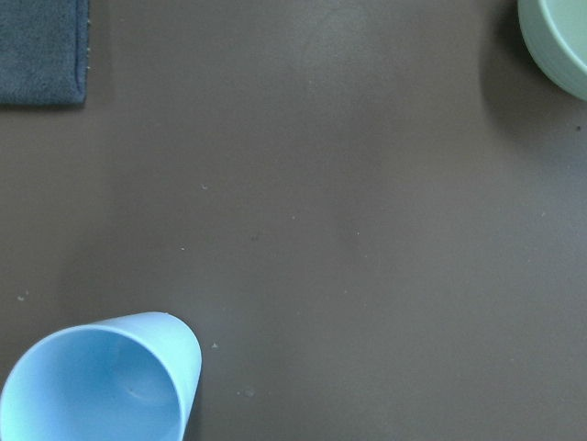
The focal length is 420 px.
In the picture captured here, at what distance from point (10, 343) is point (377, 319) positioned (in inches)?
8.83

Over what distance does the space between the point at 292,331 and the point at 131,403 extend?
0.342ft

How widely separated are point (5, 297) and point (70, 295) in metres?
0.040

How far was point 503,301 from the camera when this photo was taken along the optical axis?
25.9 cm

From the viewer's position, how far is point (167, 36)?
26.4 cm

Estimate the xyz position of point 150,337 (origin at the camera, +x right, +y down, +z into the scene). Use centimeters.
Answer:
(-6.4, 5.3, 18.8)

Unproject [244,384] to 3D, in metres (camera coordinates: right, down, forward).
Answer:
(-0.030, 0.100, 0.257)

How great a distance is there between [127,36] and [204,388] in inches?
8.73

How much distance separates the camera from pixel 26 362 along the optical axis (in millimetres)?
176

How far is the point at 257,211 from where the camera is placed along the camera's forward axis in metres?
0.260

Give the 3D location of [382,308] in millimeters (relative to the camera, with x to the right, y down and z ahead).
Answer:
(54, 54, 258)

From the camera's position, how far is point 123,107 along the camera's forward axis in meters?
0.262

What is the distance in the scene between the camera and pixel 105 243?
25.9cm

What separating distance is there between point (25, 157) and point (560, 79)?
314 mm

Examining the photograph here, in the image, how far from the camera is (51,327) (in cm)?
25.8

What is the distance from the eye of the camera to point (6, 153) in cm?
26.1

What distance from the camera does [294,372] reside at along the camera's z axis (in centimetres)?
25.7

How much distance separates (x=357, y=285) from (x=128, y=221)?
0.145 m
